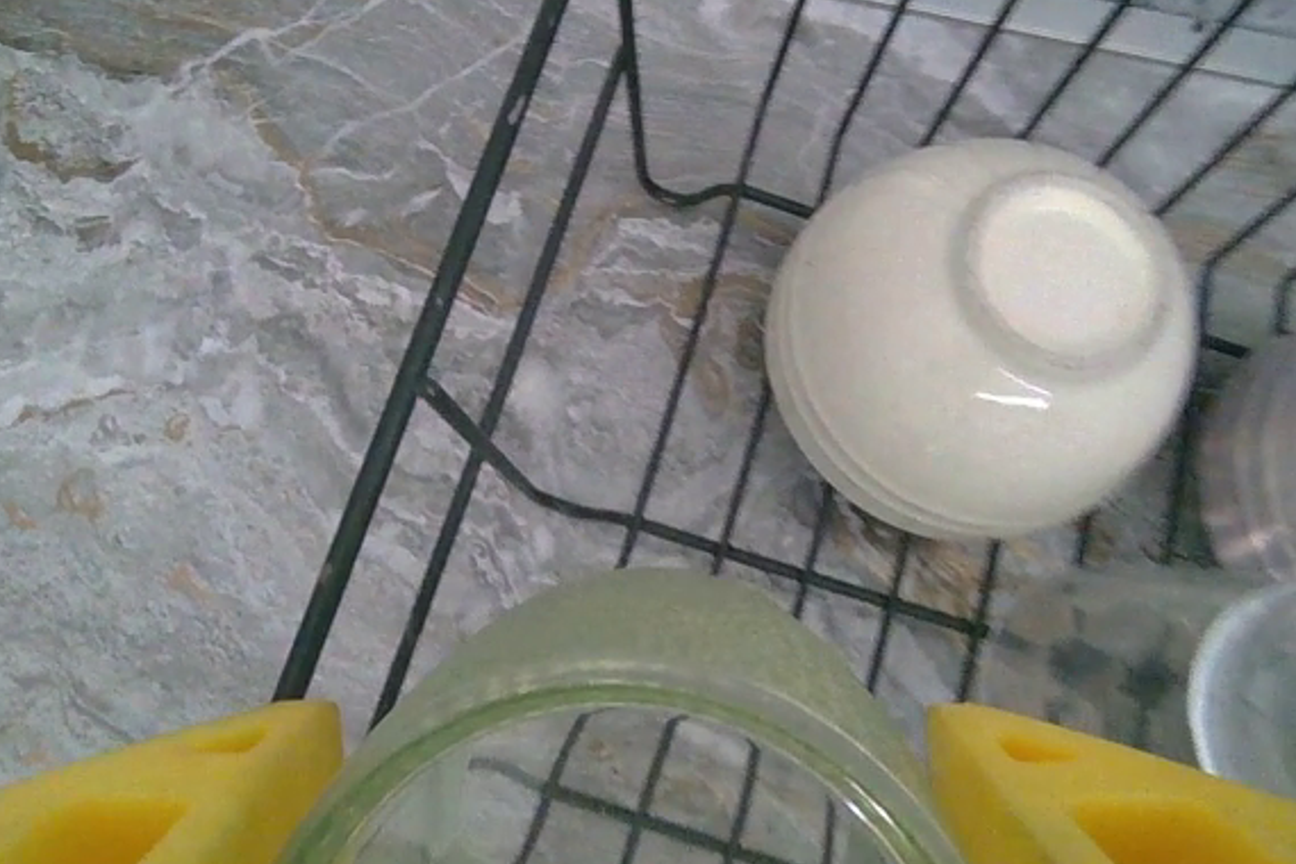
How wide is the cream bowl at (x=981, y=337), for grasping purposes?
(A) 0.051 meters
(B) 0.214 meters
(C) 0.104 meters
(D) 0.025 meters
C
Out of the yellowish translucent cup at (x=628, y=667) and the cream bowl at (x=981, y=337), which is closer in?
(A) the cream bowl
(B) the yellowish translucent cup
B
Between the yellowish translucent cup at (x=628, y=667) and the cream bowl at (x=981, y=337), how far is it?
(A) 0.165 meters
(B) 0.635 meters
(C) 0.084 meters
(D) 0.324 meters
A
